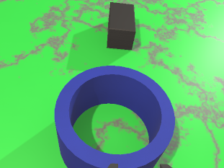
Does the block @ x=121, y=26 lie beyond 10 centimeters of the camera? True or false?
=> True
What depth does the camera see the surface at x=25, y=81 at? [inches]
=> 10
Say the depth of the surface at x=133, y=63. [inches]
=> 12
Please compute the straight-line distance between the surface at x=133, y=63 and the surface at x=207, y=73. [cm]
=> 10
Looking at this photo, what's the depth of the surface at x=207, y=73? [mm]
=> 296
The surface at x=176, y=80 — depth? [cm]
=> 28
